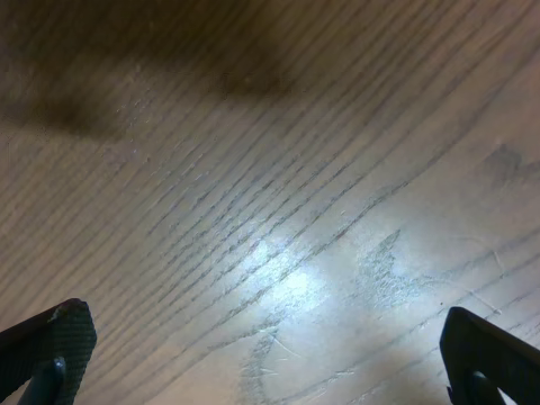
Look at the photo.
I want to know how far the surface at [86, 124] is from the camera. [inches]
5.4 inches

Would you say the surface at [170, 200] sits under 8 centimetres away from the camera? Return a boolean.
false

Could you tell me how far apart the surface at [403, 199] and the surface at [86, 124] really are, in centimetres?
13.4 centimetres

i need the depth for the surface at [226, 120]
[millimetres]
142 millimetres

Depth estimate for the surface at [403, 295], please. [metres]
0.179 metres

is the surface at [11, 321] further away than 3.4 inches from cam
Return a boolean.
true

